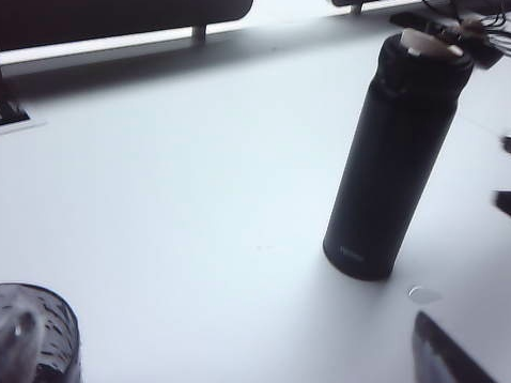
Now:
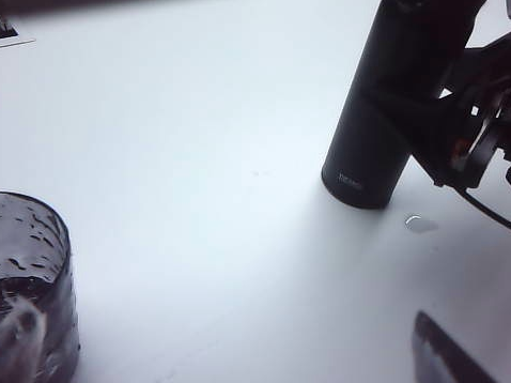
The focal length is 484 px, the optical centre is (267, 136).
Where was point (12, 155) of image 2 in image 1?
[22, 238]
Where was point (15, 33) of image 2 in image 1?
[27, 117]
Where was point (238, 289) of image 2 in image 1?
[244, 370]
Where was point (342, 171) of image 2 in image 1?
[343, 244]
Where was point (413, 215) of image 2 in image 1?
[415, 286]
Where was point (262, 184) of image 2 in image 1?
[265, 259]
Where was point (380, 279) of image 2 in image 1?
[385, 355]
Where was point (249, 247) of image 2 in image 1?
[253, 325]
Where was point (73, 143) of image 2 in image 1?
[81, 224]
